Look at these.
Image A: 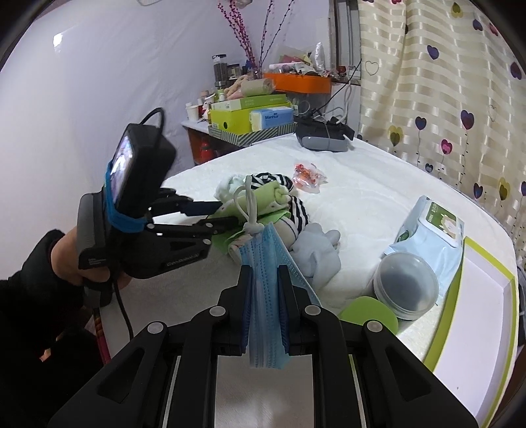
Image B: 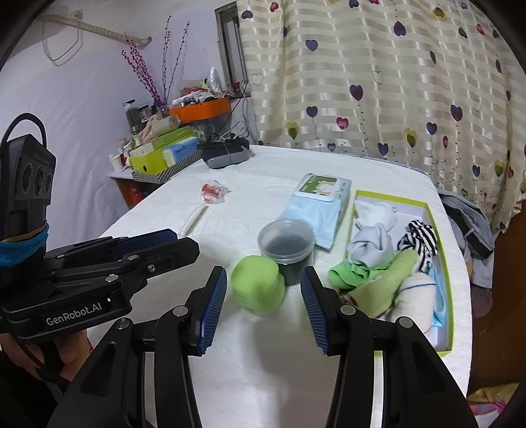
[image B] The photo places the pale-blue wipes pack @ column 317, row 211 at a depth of 11in.
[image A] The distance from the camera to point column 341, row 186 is 14in.
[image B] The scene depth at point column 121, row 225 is 17in.
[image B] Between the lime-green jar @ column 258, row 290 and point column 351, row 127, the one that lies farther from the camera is point column 351, row 127.
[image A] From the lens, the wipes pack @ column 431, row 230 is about 7in away.
